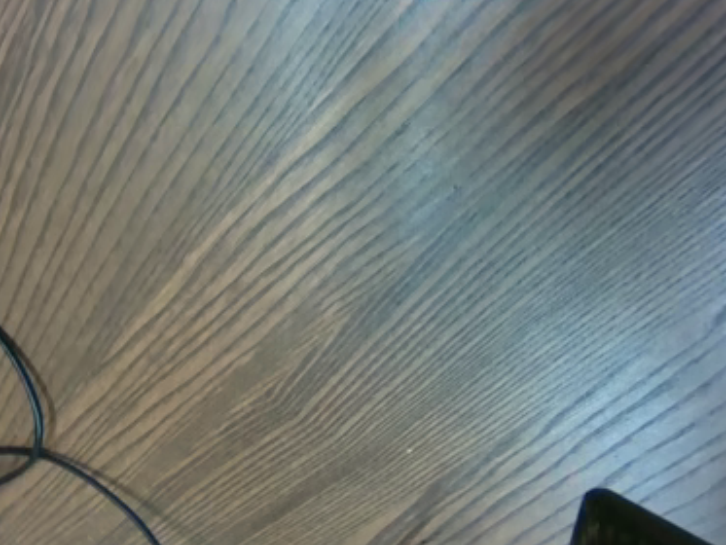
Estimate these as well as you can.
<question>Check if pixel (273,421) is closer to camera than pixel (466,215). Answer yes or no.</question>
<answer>No.</answer>
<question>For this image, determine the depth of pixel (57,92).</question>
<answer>26.6 cm.</answer>
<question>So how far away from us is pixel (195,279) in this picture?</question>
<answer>29.3 cm.</answer>
